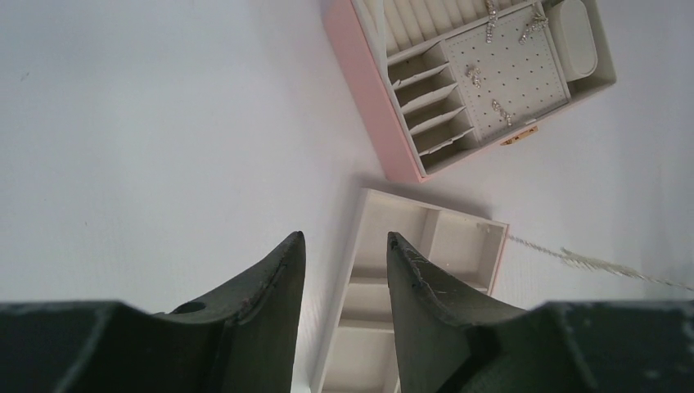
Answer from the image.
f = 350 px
Q1. how far in front of the tool tip is the box at <408, 59>, along the approach
Give it in inches. Digits only.
A1. 8.0

Q2. Estimate depth: the jewelry at <497, 108>. Give it in inches. Digits only.
A2. 12.4

Q3. Do we move right or left to line up with the box at <408, 59>?
A3. right

